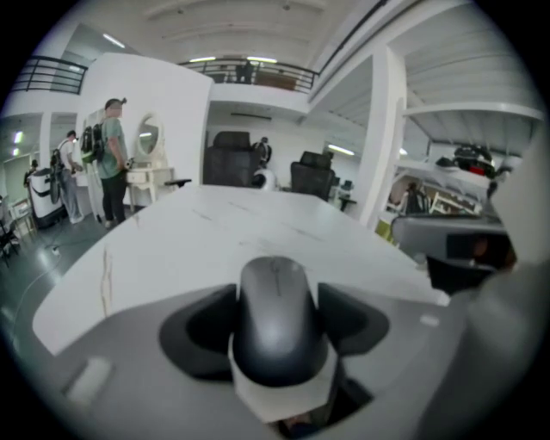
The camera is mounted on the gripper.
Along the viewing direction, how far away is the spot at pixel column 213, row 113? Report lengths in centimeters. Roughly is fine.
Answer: Roughly 305 centimeters.
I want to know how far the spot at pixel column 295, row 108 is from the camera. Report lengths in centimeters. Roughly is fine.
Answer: Roughly 240 centimeters.
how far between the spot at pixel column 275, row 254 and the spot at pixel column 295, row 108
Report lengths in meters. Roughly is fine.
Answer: Roughly 3.42 meters.
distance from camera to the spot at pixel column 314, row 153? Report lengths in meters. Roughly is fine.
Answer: Roughly 1.28 meters.
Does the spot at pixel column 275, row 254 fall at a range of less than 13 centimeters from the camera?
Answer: Nope.
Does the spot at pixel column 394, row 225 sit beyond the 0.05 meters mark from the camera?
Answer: Yep.
